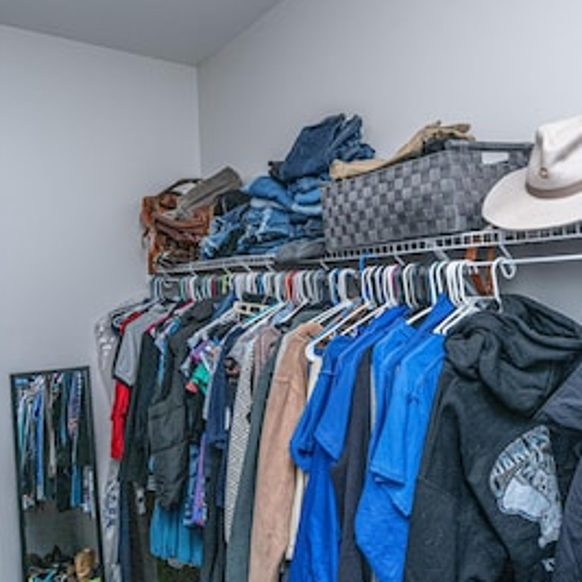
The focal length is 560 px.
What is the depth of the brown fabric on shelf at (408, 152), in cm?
135.2
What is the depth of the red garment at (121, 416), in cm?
222.3
